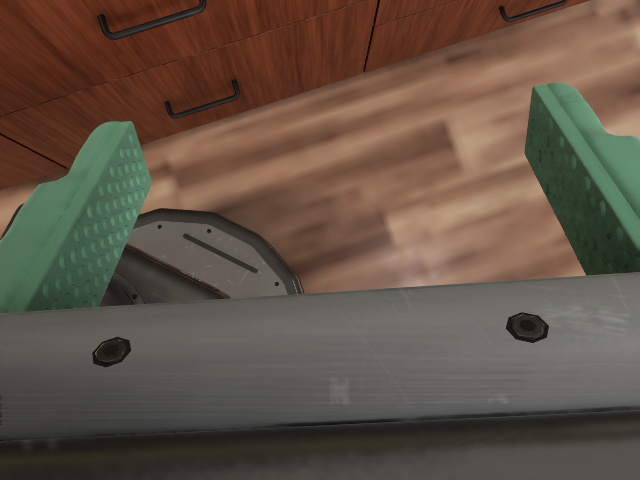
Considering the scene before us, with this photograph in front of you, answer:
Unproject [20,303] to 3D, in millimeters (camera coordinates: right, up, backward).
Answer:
(-52, -11, -104)

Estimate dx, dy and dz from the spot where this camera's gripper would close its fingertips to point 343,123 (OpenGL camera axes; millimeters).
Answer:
(55, 259, -1324)

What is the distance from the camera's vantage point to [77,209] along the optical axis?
0.415ft

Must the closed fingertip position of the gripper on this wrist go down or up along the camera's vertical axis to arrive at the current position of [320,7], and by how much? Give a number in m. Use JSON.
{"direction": "up", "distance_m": 0.365}

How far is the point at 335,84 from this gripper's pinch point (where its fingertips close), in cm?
138.1

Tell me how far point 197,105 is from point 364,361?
4.143ft

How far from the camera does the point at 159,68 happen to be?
1044 mm

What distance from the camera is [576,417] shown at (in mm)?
61

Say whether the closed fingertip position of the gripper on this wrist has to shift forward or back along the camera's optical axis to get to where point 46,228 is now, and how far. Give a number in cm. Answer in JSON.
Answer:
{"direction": "back", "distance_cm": 4.1}

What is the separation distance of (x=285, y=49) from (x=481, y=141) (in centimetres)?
58.9

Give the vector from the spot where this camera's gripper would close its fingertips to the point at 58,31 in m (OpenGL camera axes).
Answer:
(-0.365, 0.261, -0.672)

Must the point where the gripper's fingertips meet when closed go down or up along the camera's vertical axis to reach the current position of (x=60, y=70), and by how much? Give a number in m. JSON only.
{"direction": "up", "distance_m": 0.237}

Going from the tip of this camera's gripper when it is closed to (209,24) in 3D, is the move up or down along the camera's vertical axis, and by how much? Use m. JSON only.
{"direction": "up", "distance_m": 0.313}

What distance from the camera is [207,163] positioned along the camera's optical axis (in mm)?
1474

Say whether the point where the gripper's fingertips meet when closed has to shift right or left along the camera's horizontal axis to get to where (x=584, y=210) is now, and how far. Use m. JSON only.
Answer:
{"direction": "right", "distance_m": 0.051}

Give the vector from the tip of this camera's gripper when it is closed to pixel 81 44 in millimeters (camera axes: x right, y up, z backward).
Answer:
(-354, 260, -724)

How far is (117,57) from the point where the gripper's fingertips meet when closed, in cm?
90.0

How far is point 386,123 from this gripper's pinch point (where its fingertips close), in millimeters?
1359

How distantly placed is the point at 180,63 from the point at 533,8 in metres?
0.82

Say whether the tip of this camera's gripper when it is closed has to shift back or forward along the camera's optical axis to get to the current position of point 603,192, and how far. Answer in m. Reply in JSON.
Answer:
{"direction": "back", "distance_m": 0.049}
